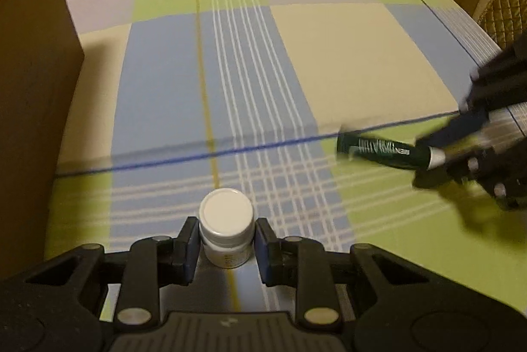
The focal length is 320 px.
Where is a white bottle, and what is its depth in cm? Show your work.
Position in the image: (227, 214)
Opposite edges: (200, 228), (254, 228)
Span in pixels = 254 - 200 = 54 px
Real span ≈ 2.1 cm
Distance = focal length * real span / span in pixels = 320 * 2.1 / 54 = 12.4 cm
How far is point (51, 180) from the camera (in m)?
0.195
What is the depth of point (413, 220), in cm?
17.7
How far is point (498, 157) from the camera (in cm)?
12.8
